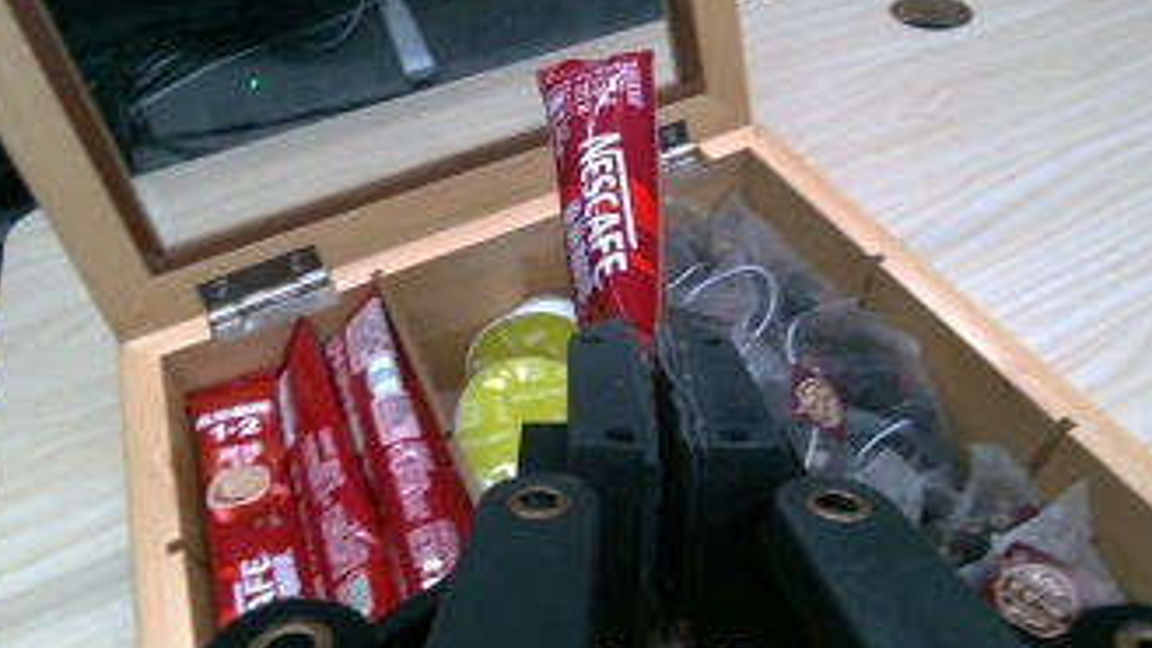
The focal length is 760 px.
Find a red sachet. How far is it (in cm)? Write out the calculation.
Pixel: (600, 92)
Edge pixels: (566, 211), (660, 200)
Size in the image = √((660 - 566)² + (211 - 200)²) = 95 px
Actual size ≈ 1.8 cm
Depth = focal length · actual size / size in the image = 760 · 1.8 / 95 = 14.4 cm
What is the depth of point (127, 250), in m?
0.22
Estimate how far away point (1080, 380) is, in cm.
28.2
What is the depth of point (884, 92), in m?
0.42
